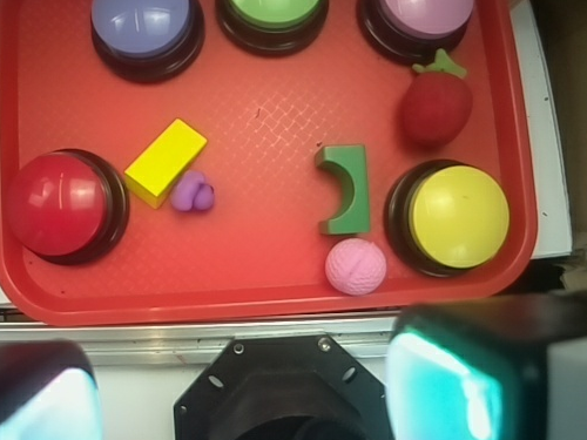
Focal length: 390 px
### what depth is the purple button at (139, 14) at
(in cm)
28.1 cm.

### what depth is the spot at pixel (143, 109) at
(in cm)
31.0 cm.

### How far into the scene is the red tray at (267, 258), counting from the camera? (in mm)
314 mm.

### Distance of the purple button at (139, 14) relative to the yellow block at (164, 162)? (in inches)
4.5 in.

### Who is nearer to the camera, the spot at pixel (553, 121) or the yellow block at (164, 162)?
The yellow block at (164, 162).

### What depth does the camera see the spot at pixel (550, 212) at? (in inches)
14.2 in.

